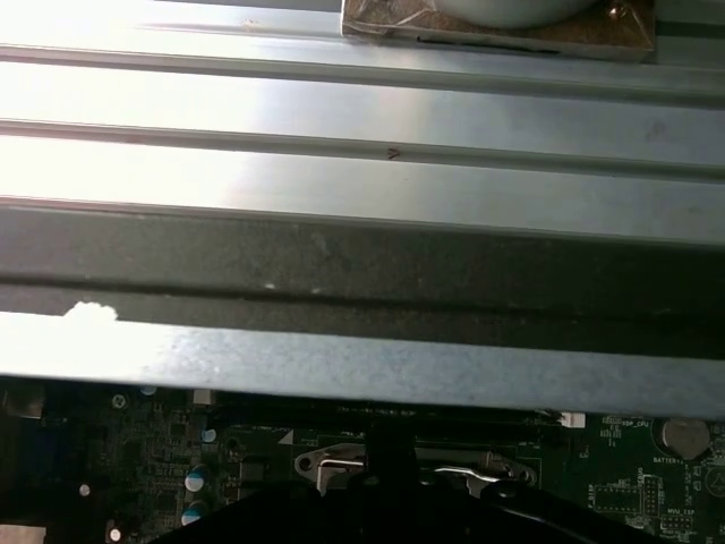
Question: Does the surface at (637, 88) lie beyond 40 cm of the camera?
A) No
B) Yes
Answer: A) No

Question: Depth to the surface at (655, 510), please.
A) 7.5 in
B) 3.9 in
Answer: A) 7.5 in

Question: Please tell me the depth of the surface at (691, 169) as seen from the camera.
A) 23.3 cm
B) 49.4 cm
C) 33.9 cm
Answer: A) 23.3 cm

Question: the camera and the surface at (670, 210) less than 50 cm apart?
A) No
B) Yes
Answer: B) Yes

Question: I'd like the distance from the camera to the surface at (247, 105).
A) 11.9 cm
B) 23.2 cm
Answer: B) 23.2 cm

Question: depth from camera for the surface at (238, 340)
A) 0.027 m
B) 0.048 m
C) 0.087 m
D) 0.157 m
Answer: B) 0.048 m

